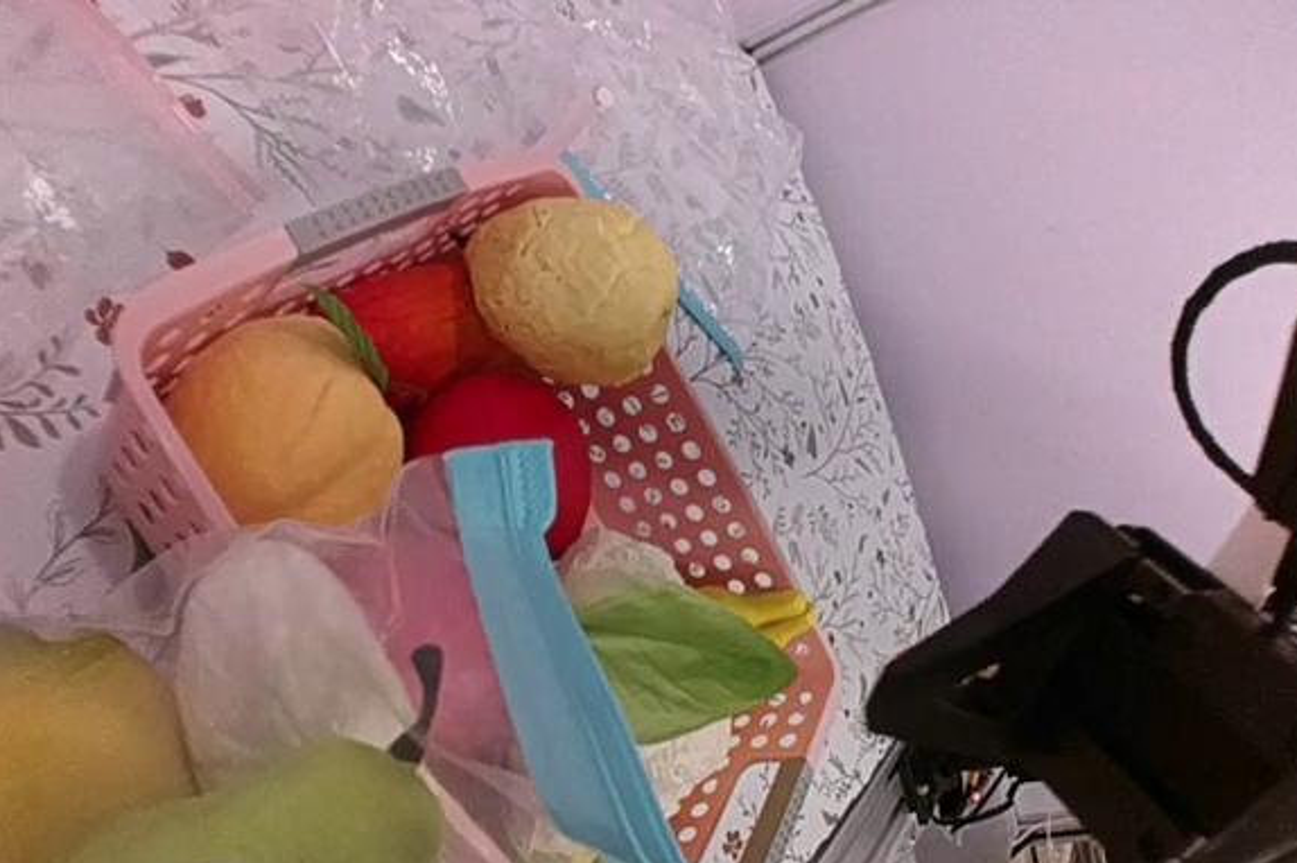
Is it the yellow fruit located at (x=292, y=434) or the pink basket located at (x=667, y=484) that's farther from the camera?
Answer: the pink basket
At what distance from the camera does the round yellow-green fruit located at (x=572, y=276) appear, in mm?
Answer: 247 mm
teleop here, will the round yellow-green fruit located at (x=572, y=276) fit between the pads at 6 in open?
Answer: yes
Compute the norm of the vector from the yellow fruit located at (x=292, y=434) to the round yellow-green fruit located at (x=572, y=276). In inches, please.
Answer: 4.3 in
